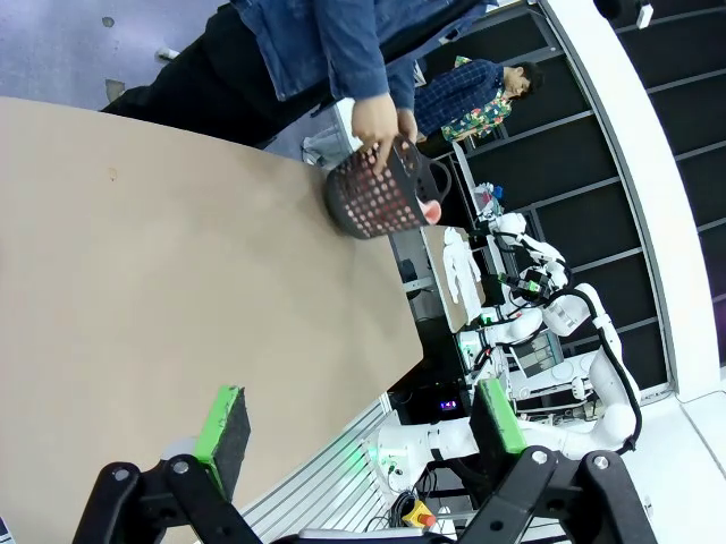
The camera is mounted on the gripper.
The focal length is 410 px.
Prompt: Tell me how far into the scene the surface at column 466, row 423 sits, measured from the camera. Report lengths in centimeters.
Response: About 106.8 cm.

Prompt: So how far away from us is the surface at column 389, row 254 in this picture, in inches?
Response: About 49.8 in.

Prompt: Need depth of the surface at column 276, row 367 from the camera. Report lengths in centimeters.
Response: About 67.3 cm.

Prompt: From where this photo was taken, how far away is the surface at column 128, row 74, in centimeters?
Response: About 152.9 cm.

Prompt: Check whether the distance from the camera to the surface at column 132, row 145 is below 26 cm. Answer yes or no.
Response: No.

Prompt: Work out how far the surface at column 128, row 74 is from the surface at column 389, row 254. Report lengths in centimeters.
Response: About 147.8 cm.

